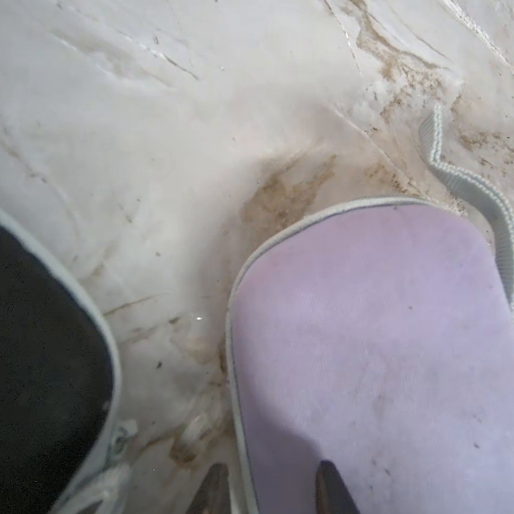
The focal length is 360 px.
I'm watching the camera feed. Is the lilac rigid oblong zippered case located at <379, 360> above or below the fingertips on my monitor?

above

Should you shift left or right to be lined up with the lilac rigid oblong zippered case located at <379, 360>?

right

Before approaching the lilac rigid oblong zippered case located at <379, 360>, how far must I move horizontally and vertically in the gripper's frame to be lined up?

2.8 cm to the right, then 2.5 cm up

